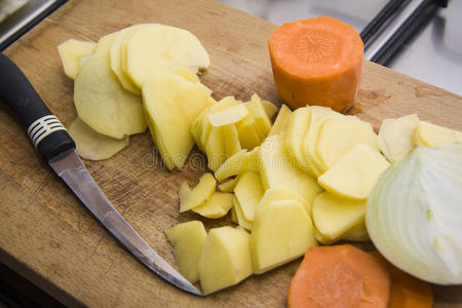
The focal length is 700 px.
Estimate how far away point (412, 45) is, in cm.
44.9
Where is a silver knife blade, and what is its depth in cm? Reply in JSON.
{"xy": [114, 218], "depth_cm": 35.2}
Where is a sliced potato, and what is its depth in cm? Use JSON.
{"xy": [106, 98], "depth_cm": 38.6}
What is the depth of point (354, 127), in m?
0.36
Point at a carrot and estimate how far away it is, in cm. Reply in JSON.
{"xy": [316, 63], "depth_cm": 36.2}
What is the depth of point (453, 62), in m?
0.44
